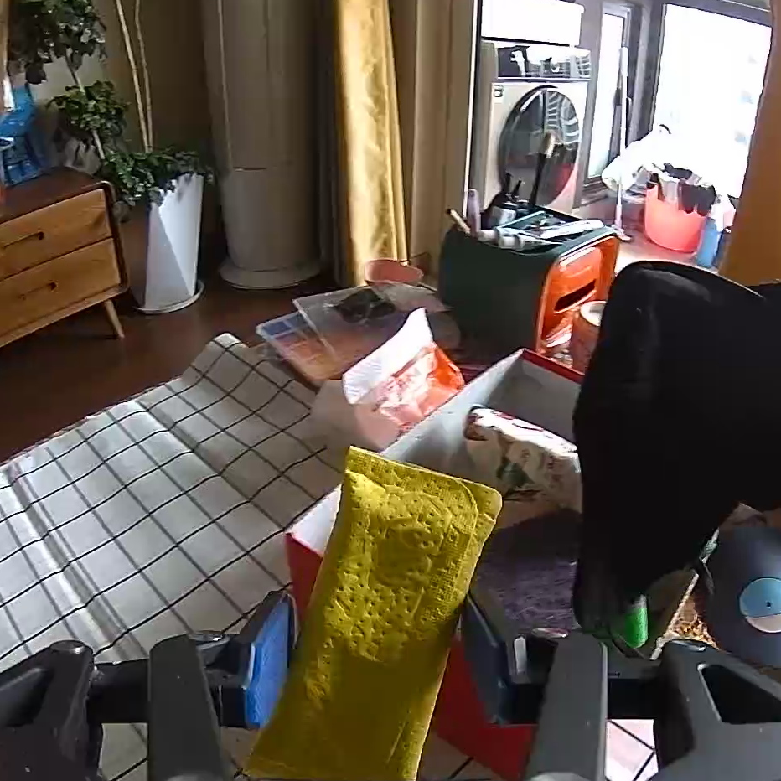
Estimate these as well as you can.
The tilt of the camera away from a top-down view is 55 deg.
